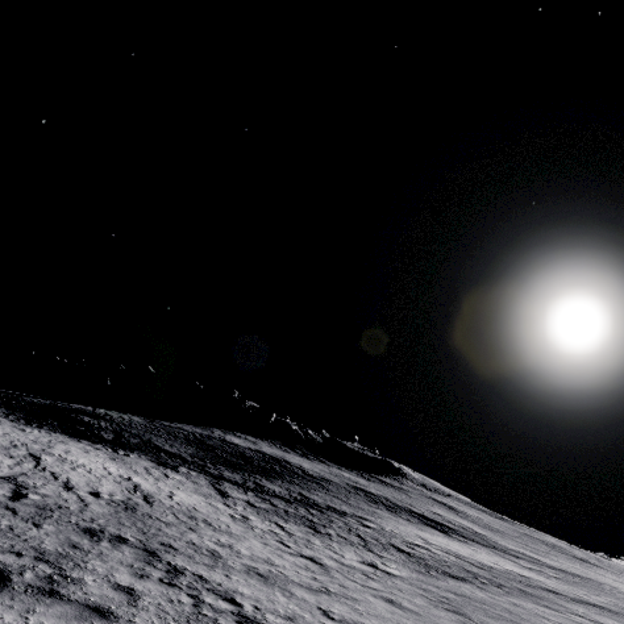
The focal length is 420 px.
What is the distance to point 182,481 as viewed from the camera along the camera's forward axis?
2356cm

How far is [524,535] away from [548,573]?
34494 millimetres

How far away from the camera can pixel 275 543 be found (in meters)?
15.2

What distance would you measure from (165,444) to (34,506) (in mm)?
25954

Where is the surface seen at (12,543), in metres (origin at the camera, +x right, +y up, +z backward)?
(-5.91, -4.63, -8.07)

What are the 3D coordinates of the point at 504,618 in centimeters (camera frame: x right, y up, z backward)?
(602, -962, -1216)

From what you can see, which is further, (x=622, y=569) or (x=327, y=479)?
(x=622, y=569)

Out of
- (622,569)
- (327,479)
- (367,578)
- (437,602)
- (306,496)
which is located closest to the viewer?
(437,602)

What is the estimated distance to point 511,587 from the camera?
60.0 ft

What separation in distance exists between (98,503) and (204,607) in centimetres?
895

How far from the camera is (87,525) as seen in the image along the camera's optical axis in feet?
35.5

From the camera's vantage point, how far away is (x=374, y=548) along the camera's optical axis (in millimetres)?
18995

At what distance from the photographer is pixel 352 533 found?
69.8 ft

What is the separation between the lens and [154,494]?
60.0 ft

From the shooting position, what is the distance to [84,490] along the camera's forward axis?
51.5ft

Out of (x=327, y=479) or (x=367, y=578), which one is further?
(x=327, y=479)

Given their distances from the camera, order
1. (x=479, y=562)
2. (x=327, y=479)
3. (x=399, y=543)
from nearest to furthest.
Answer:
(x=399, y=543)
(x=479, y=562)
(x=327, y=479)

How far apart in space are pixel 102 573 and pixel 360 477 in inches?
2054

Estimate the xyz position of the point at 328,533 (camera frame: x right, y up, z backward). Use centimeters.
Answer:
(83, -1104, -1972)

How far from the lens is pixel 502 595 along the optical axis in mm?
16057

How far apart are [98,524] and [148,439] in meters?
26.9

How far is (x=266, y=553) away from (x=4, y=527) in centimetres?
727

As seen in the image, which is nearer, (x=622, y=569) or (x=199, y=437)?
(x=199, y=437)
